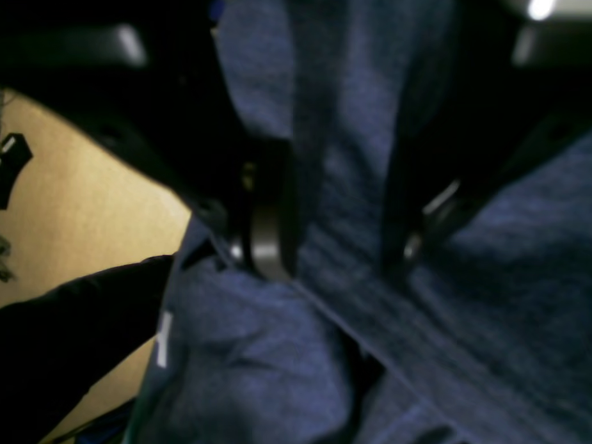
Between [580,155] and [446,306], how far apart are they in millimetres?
57

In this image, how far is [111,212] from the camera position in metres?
1.423

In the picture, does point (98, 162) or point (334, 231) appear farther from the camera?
point (98, 162)

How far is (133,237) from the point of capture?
1.394m

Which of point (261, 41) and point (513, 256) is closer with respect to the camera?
point (513, 256)

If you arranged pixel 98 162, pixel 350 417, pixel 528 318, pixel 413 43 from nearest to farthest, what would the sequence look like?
1. pixel 528 318
2. pixel 413 43
3. pixel 350 417
4. pixel 98 162

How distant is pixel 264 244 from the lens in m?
0.087

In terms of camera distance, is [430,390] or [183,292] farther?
[183,292]

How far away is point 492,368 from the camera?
91 mm

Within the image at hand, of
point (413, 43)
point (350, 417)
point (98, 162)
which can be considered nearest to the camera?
point (413, 43)

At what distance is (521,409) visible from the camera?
0.276 ft

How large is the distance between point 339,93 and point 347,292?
8.1 centimetres

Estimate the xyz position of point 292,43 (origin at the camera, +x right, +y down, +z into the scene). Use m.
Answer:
(-0.002, -0.077, 0.146)

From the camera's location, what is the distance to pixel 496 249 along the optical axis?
101mm

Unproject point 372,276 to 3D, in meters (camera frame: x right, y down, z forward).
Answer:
(0.028, 0.021, 0.118)

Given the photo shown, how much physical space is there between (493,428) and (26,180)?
194.2 cm

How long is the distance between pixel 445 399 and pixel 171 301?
0.162 metres

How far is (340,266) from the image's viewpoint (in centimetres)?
12.5

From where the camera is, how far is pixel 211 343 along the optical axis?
0.598ft

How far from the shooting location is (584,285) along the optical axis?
87mm

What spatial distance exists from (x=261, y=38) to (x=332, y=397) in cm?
16.7

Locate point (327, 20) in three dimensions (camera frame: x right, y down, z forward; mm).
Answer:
(13, -81, 135)

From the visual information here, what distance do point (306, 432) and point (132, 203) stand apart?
4.484 ft
